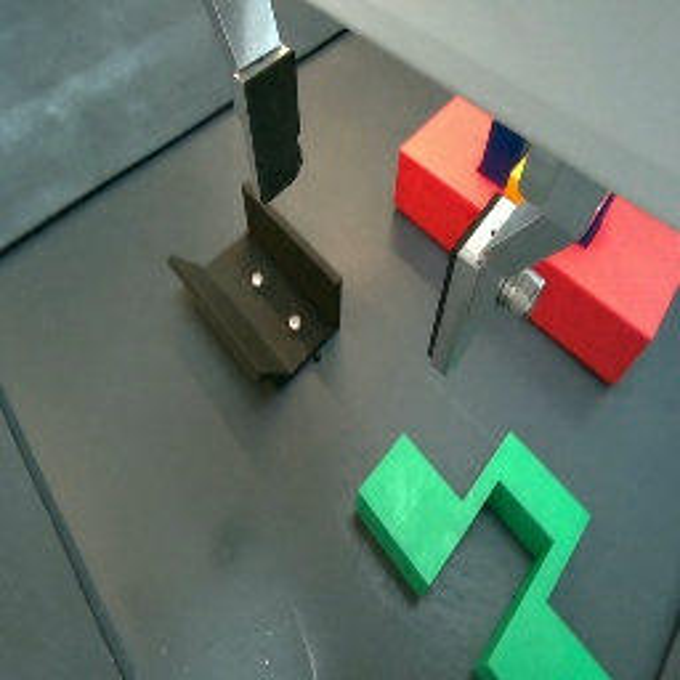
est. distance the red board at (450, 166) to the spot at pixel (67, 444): 357 mm
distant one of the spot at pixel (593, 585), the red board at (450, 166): the red board at (450, 166)
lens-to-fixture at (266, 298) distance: 363 mm
